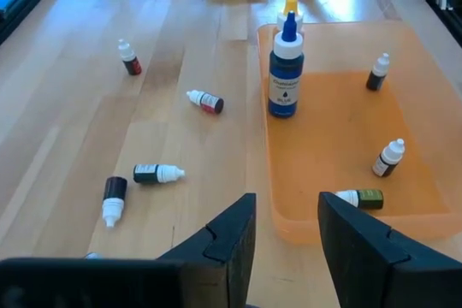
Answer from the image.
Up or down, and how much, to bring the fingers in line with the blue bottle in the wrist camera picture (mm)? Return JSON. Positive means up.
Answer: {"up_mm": 57}
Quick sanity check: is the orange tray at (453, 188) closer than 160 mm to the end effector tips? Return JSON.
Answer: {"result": false}
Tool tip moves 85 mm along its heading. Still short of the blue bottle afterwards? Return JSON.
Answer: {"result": true}
